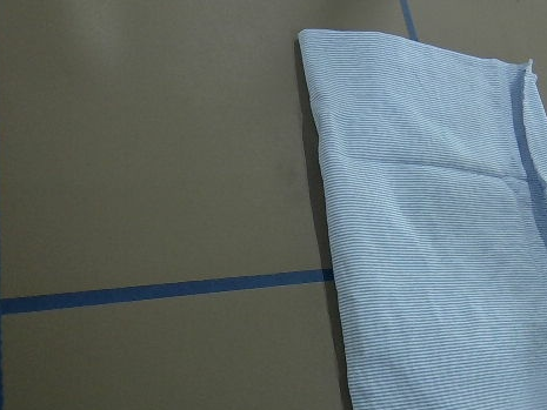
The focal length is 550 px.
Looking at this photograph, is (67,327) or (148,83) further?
(148,83)

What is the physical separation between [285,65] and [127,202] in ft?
0.649

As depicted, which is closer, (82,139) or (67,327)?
(67,327)

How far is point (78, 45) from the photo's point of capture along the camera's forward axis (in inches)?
16.87

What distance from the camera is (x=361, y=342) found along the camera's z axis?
0.421 metres

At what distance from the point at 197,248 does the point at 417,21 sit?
0.361 m

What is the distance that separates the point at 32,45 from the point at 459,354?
1.358 ft

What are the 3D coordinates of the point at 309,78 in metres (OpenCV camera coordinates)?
(0.033, -0.115, 0.498)

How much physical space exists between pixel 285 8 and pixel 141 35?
0.478 feet

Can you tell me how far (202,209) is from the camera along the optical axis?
0.416m

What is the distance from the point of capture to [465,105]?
56.2cm

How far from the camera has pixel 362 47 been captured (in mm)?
539

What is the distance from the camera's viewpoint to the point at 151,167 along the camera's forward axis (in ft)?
1.355

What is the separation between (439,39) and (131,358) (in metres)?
0.454

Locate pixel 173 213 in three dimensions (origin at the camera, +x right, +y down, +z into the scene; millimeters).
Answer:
(-74, 6, 406)

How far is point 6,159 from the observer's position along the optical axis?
0.376m

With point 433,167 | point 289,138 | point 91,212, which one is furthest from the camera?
point 433,167

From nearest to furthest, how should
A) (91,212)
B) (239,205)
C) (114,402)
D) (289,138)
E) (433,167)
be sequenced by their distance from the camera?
1. (114,402)
2. (91,212)
3. (239,205)
4. (289,138)
5. (433,167)

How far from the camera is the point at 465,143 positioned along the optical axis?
54.0cm

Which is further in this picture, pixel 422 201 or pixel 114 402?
pixel 422 201

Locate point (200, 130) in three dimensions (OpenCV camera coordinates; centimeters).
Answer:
(-5.8, -5.9, 44.0)

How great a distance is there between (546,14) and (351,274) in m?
0.482

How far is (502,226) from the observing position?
51.9cm
